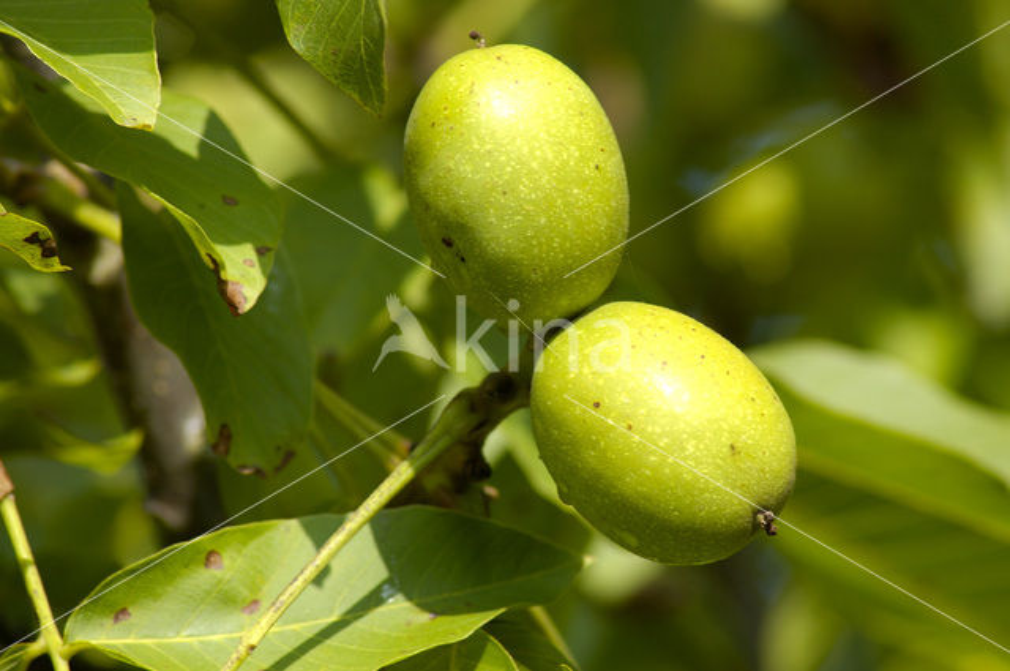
> Report the point-to-point distance between the green leaf @ [223, 343] and the pair of green walnuts @ [617, 362].
My estimate is 8.1 centimetres.
> Report the point-to-point distance between point [598, 344] and the green walnut @ [515, 183].
My estimate is 3.0 centimetres.
> Report the point-to-point distance between point [2, 5] and point [371, 232].
My estimate is 14.4 centimetres.
> What is the depth value of point [355, 303]?
Approximately 40.5 centimetres.
